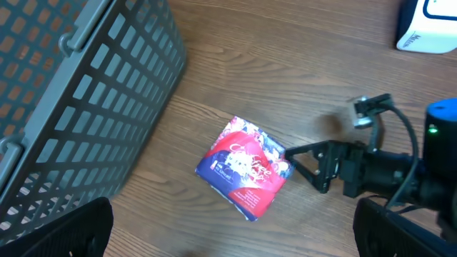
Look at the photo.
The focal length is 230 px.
How far does the snack bag @ (243, 167) lie from the point of view of this shot? Report lengths in cm. Answer in JSON. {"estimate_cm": 37.0}
how much to nudge the hand left or right for the snack bag @ (243, 167)
Report lengths in cm. Answer in JSON. Positive means right. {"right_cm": 2.3}
